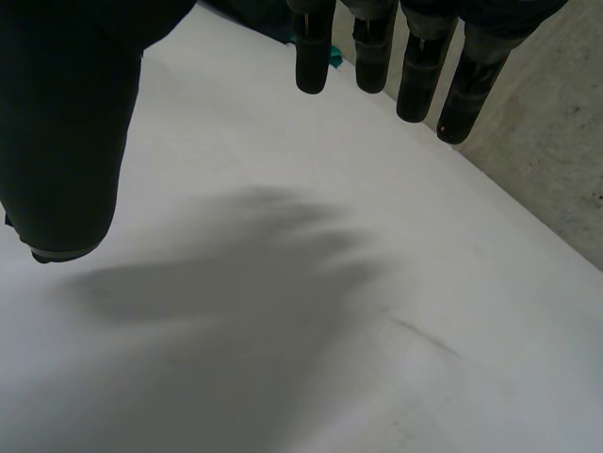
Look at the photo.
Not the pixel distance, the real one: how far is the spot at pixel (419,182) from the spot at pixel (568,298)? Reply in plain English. Roughly 0.180m.
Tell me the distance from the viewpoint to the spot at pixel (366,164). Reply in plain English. The depth is 0.345m.
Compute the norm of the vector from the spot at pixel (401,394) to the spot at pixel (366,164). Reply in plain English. Around 0.229m, point to point.
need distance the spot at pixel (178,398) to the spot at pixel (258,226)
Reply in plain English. Roughly 0.099m.
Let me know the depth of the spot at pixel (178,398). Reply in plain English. Somewhere near 0.109m.
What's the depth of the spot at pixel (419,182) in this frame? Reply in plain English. 0.389m, roughly.
